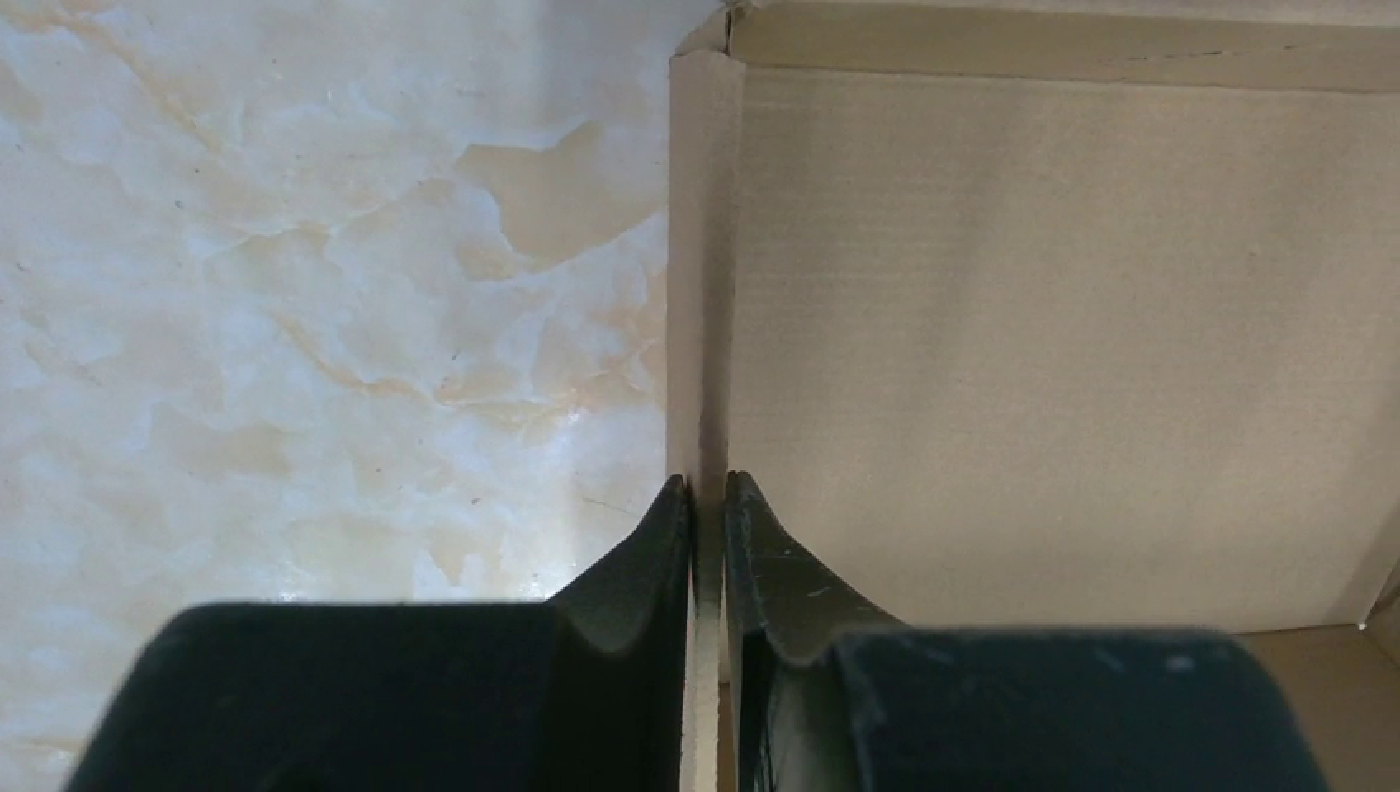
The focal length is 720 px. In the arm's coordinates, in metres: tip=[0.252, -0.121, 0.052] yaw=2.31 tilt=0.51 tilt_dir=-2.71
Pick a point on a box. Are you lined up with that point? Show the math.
Box: at (1032, 292)
Where the gripper would land: (689, 422)
Gap right in the image ≈ 0.091 m
Gap up in the image ≈ 0.030 m
Image right, in the arm's axes = (cos(yaw), sin(yaw)) = (cos(2.31), sin(2.31)) = (-0.674, 0.739)
Image up, in the arm's axes = (-sin(yaw), cos(yaw)) = (-0.739, -0.674)
Move = gap right * image right + gap up * image up = 0.091 * (-0.674, 0.739) + 0.030 * (-0.739, -0.674) = (-0.084, 0.047) m
Target = tip + move = (0.252, -0.121) + (-0.084, 0.047) = (0.168, -0.074) m
Distance to move = sqrt((-0.084)^2 + 0.047^2) = 0.096 m
Lined up (within 0.02 m)? 0.096 >= 0.02, so no
